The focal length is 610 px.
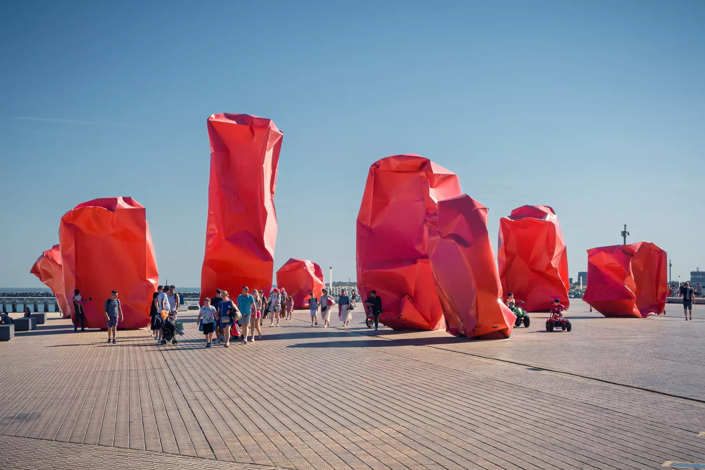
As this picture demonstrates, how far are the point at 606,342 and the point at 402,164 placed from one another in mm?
8610

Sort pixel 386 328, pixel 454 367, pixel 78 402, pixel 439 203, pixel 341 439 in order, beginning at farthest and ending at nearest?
pixel 386 328 → pixel 439 203 → pixel 454 367 → pixel 78 402 → pixel 341 439

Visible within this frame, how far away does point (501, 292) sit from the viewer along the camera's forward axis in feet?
55.8

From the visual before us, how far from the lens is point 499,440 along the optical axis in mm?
6457

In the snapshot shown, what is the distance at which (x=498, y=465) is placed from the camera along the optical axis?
5.65 meters

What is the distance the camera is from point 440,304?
20469mm

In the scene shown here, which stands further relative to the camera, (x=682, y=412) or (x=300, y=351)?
(x=300, y=351)

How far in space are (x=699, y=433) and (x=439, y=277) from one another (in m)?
11.0

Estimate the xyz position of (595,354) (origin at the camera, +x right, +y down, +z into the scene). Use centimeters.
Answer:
(537, 265, 1348)

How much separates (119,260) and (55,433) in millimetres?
14587

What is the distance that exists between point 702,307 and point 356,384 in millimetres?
35668

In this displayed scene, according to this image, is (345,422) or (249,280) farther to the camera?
(249,280)

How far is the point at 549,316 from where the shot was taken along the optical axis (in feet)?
93.1

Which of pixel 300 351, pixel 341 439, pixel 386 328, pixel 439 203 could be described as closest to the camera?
pixel 341 439

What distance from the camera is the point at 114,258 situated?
67.8 ft

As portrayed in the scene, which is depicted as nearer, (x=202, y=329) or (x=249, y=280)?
(x=202, y=329)

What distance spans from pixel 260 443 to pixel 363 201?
15.4 m

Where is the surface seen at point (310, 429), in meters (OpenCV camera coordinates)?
(-0.48, 2.25, 7.07)

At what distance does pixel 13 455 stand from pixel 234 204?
19.5 m

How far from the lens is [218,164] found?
82.3ft

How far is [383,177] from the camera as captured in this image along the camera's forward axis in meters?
21.0

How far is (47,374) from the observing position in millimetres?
11266

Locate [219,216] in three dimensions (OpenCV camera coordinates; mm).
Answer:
(-5492, -752, 25219)
